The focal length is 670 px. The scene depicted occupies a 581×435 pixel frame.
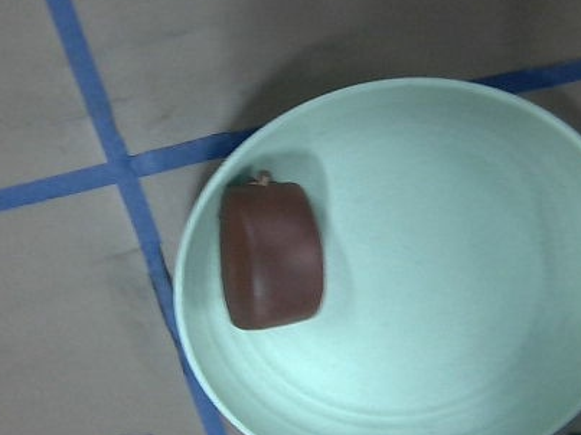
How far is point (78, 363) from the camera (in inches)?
11.99

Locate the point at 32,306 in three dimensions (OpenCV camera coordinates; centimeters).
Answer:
(-11.2, 3.8, 29.2)

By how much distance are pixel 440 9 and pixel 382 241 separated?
3.68 inches

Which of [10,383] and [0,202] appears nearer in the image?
[0,202]

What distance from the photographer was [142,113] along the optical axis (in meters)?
0.26

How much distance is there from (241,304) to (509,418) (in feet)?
0.45

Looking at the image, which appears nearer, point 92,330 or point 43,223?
point 43,223

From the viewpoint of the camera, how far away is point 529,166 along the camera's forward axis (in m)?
0.26

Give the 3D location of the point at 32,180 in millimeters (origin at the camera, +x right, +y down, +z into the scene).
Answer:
(-103, -15, 268)

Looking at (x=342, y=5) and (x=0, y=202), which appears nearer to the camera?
(x=342, y=5)

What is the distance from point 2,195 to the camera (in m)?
0.27

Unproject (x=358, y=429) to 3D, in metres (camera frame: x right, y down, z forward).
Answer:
(0.031, 0.096, 0.302)

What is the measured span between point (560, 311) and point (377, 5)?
0.15 meters

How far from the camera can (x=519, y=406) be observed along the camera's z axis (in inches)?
11.55

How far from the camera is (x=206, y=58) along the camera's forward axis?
24.7cm

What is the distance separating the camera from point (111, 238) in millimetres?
278

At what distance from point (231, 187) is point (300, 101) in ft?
0.14

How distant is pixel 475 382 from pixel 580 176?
0.345ft

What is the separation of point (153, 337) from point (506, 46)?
0.19m

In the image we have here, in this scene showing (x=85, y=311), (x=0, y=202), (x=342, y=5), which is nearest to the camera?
(x=342, y=5)

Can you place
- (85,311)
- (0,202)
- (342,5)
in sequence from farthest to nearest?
1. (85,311)
2. (0,202)
3. (342,5)

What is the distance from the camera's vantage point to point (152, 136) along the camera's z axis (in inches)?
10.24

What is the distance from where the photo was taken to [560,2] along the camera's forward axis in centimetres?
23.7
